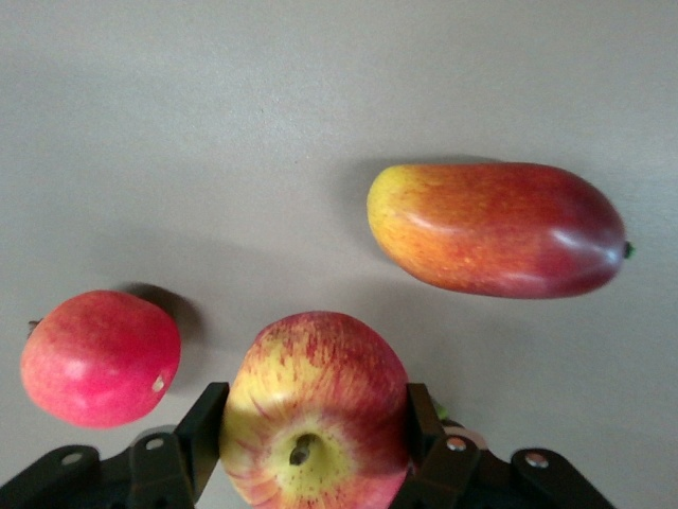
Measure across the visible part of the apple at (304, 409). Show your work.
True span ≈ 6.0 cm
Opposite edges: (225, 409), (405, 409)
Span in the image = 405 − 225 = 180 px
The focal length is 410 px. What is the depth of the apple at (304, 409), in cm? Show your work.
Depth = focal length × true span ÷ span in the image = 410 × 6.0 ÷ 180 = 13.7 cm
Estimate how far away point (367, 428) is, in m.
0.129
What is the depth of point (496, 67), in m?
0.209
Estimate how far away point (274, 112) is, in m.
0.227
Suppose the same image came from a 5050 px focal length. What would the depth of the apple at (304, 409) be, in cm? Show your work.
Depth = focal length × true span ÷ span in the image = 5050 × 6.0 ÷ 180 = 168.3 cm
